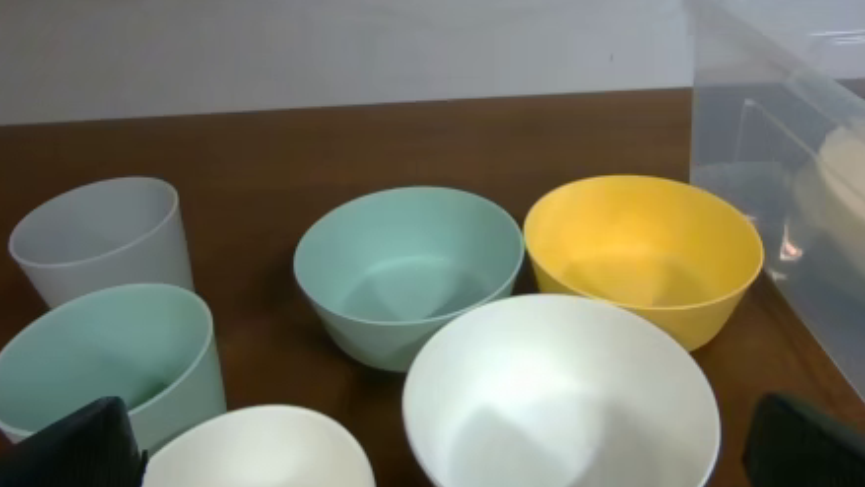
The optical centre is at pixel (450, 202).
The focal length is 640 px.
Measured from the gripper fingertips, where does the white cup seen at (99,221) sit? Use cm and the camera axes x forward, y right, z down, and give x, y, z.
(24.1, -18.4, -2.4)

